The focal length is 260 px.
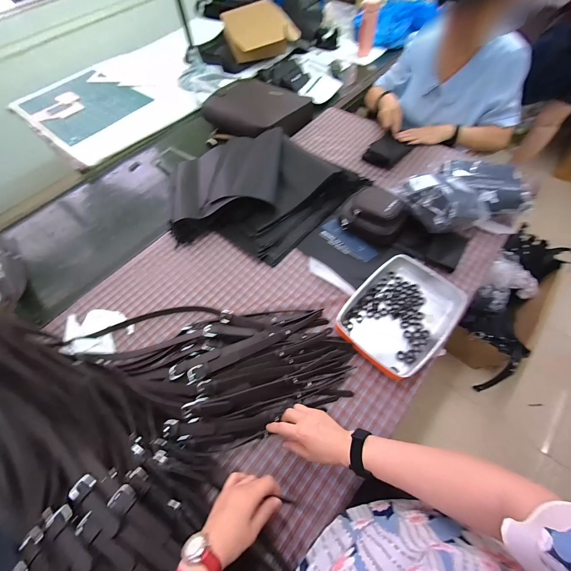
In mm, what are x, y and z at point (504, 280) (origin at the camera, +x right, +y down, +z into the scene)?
(990, -22, 1177)

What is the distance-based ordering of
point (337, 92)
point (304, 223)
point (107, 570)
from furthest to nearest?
1. point (337, 92)
2. point (304, 223)
3. point (107, 570)

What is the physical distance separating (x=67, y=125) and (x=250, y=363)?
1.40 metres

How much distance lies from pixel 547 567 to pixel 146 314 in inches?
29.84

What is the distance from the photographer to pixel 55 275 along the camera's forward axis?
81.5 cm

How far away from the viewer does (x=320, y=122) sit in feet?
3.38

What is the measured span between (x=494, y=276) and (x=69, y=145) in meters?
1.95

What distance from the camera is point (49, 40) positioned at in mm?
1800

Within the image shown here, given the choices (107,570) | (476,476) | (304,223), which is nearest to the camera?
(476,476)

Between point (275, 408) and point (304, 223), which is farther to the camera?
point (304, 223)

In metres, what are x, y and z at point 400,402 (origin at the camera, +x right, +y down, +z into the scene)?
(0.237, 0.242, 0.538)

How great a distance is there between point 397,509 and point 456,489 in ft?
0.33

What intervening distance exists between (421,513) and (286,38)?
164.2 cm

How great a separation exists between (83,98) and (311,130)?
1136mm

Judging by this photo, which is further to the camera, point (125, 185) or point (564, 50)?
point (564, 50)

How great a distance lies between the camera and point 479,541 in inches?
12.50

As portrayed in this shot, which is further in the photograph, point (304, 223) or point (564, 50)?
point (564, 50)

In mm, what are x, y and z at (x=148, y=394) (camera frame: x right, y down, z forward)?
(-276, 221, 525)

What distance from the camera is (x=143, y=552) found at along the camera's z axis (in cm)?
39.1

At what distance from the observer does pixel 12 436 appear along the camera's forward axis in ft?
1.70

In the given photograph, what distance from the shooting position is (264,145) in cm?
85.5

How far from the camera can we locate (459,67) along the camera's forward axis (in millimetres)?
862

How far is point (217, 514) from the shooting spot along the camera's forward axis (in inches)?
14.78
